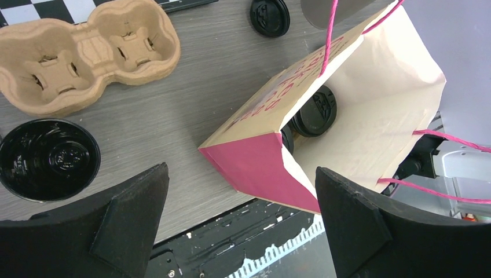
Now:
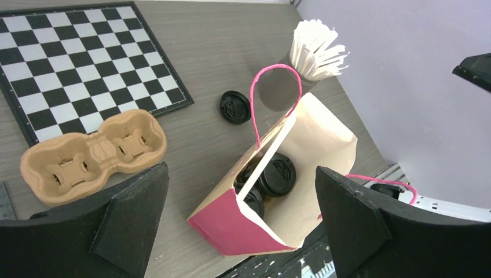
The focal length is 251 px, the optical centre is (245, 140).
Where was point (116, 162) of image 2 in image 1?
[113, 69]
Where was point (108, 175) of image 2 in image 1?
[104, 85]
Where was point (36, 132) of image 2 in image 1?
[3, 11]
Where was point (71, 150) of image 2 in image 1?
[53, 45]
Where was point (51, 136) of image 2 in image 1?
[24, 19]
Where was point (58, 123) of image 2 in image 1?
[34, 3]
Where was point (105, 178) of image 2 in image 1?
[100, 88]
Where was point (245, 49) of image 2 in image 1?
out of view
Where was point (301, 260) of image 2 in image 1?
hidden
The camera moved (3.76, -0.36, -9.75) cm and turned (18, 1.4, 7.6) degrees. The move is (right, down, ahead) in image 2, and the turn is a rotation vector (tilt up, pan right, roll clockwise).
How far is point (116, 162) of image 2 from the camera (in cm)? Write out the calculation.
In image 1: (113, 69)
Lens distortion: small
With the camera's turn undone = (113, 69) rotated by (-18, -1.4, -7.6) degrees = (106, 167)
Shift in x = 106 - 116 = -10 px
Pixels from centre = 106 - 245 = -139 px
Depth = (focal length · move right - pixels from centre · move ahead) / shift = (251 · 3.76 - (-139) · (-9.75)) / (-10) = (943.76 - 1355.25) / (-10) = -411.49 / (-10) = 41.1 cm
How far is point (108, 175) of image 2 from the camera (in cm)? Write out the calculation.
In image 1: (104, 85)
Lens distortion: small
With the camera's turn undone = (104, 85) rotated by (-18, -1.4, -7.6) degrees = (96, 184)
Shift in x = 96 - 108 = -12 px
Pixels from centre = 96 - 245 = -149 px
Depth = (focal length · move right - pixels from centre · move ahead) / shift = (251 · 3.76 - (-149) · (-9.75)) / (-12) = (943.76 - 1452.75) / (-12) = -508.99 / (-12) = 42.4 cm
